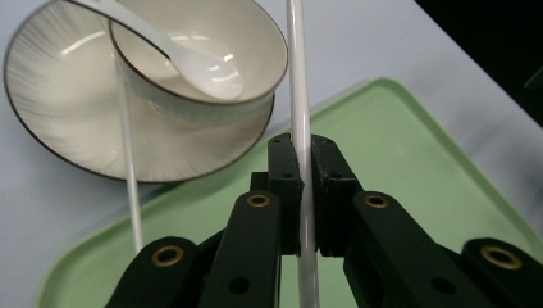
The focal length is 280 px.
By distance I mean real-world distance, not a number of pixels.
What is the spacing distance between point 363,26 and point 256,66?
0.24 meters

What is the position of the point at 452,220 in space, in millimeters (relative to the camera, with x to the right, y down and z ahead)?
(183, 66, 279)

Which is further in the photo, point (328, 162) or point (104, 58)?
point (104, 58)

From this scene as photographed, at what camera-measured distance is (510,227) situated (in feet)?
0.98

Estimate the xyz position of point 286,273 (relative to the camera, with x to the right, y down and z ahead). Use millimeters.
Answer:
(11, 86, 201)

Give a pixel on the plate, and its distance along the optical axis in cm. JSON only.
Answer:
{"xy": [58, 109], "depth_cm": 19.1}

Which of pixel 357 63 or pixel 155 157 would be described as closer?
pixel 155 157

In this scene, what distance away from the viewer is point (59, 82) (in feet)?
0.66

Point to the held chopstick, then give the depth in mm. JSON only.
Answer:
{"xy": [296, 77], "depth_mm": 113}

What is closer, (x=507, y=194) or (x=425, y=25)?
(x=507, y=194)

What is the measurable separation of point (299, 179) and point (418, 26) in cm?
46.4

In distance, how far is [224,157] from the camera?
0.20 meters

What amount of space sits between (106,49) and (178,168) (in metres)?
0.13

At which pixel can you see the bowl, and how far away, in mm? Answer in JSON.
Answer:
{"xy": [256, 39], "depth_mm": 219}

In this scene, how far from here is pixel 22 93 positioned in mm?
174

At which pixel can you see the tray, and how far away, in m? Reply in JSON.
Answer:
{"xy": [397, 140], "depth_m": 0.302}

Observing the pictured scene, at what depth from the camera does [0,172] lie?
174 millimetres

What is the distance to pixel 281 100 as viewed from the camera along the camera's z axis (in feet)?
0.90

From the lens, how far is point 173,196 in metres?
0.19

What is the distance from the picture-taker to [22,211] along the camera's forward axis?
0.17 m

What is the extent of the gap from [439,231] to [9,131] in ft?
1.18
